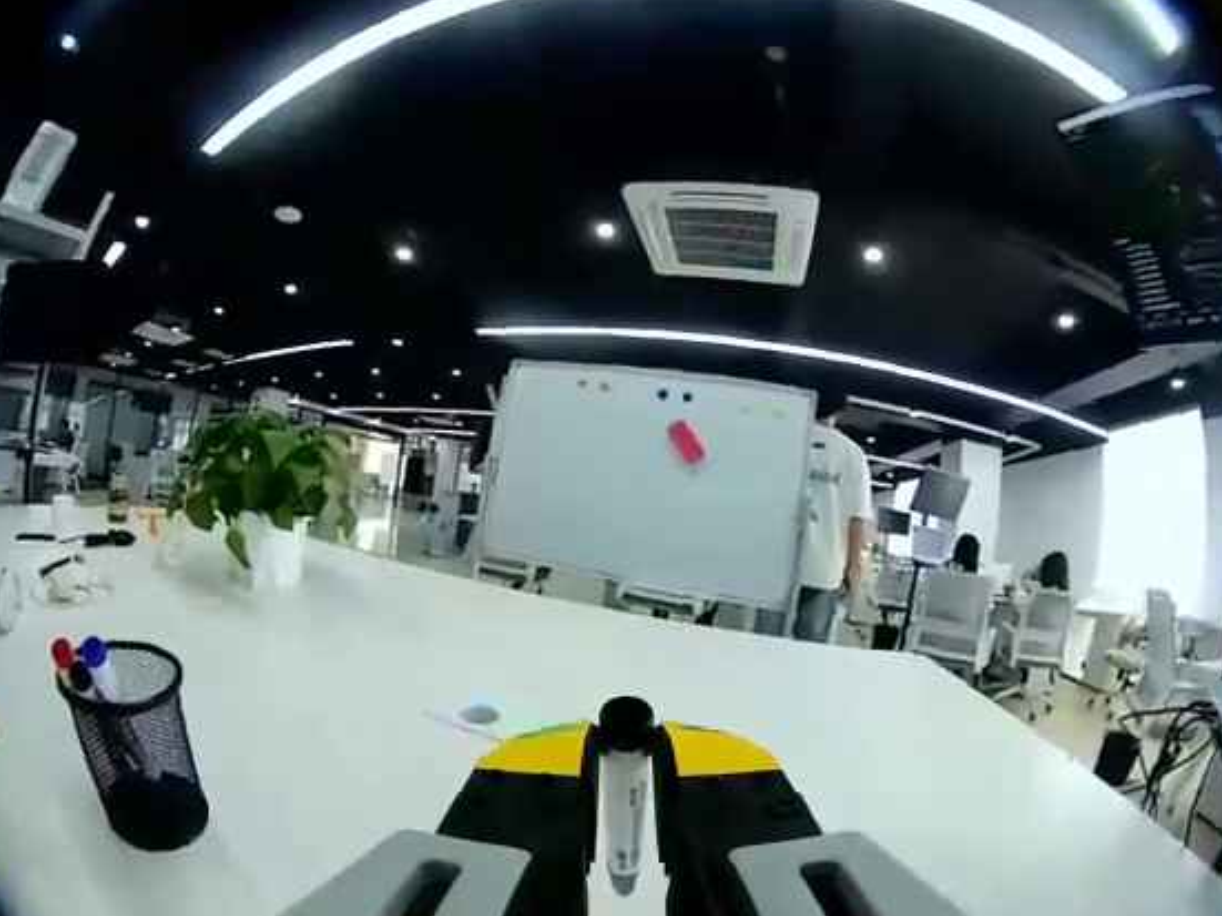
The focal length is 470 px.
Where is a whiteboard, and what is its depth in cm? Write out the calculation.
Location: (593, 491)
Opposite edges: (492, 450), (803, 502)
Size in pixels = √((803 - 492)² + (502 - 450)²) = 315 px
Real size ≈ 90.5 cm
Distance = focal length × real size / size in pixels = 470 × 90.5 / 315 = 135.0 cm
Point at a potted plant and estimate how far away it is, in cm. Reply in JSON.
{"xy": [262, 473], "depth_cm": 55.4}
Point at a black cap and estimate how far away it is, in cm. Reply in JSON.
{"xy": [628, 719], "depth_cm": 11.3}
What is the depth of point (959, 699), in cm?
54.6
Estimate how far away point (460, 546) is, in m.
4.62
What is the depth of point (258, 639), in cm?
44.4
